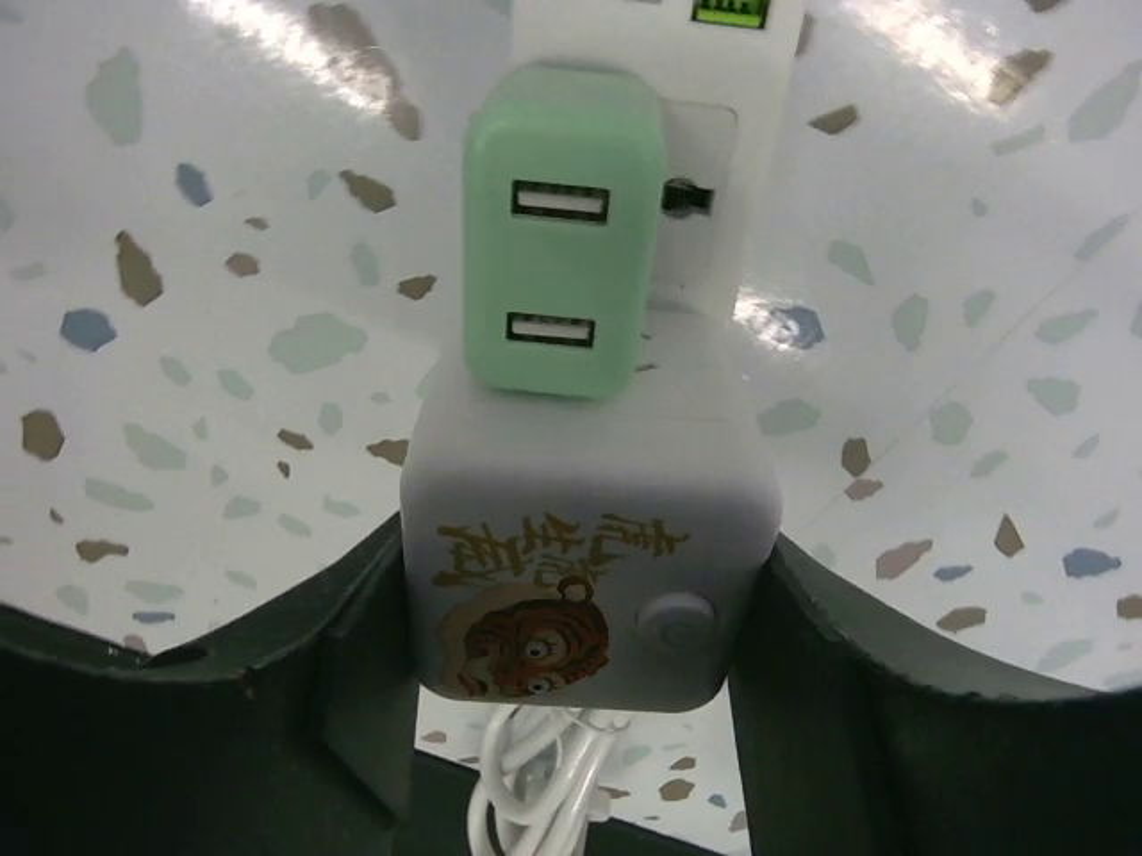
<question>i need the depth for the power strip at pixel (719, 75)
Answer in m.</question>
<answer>Around 0.117 m.</answer>
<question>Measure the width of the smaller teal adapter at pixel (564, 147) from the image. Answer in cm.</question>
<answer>Around 2.5 cm.</answer>
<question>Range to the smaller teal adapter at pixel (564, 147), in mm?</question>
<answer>Around 84 mm.</answer>
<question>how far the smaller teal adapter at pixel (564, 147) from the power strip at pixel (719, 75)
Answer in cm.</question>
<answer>Around 4.8 cm.</answer>
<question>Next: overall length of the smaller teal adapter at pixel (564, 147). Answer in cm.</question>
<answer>Around 4.8 cm.</answer>
